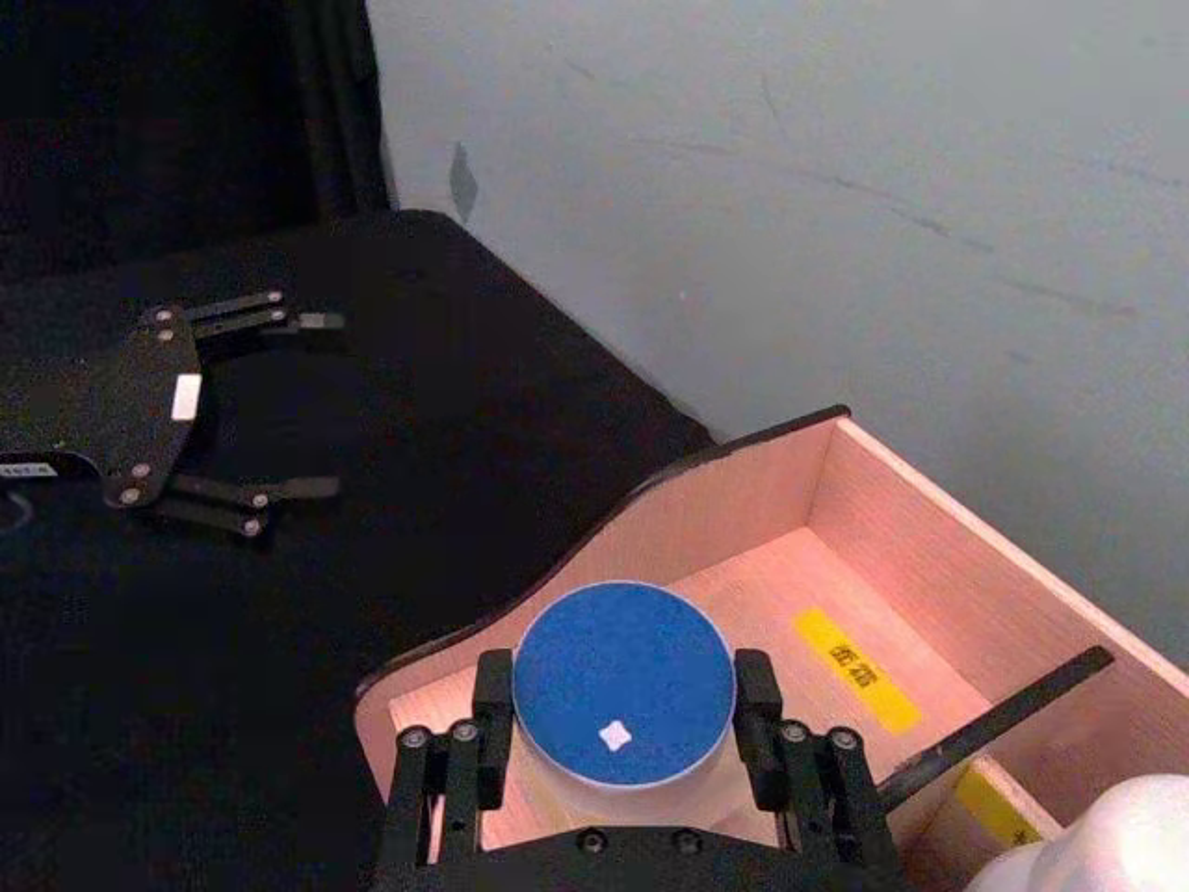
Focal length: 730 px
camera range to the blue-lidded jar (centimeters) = 15.1
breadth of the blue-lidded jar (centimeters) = 4.7
